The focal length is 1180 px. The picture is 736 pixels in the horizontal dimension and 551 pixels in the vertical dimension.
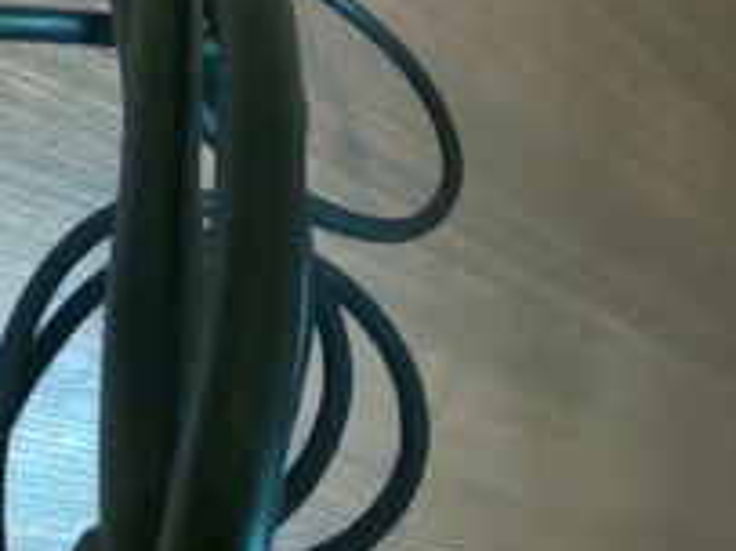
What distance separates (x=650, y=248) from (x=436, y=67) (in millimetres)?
179

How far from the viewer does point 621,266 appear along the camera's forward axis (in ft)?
1.868

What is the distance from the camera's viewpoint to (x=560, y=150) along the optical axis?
20.58 inches

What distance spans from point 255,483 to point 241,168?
20 mm

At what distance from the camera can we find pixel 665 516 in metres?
0.625

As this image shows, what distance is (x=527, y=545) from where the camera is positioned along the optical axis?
1.777 ft

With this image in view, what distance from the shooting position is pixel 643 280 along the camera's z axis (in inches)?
22.99

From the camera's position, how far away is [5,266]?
1.089 feet

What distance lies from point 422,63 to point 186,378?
38.5 centimetres

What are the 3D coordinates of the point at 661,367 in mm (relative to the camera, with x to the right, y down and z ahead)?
(138, 43, 605)

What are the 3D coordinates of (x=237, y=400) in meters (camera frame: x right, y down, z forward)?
(-0.008, 0.007, 0.070)

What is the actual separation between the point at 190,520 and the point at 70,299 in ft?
0.947

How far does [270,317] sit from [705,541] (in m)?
0.627

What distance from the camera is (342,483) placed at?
0.450m

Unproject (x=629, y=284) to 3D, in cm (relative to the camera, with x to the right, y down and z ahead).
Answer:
(11.8, 0.3, 57.4)

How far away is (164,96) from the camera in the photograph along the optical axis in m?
0.086

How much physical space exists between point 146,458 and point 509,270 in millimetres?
437

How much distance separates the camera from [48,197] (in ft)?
1.112
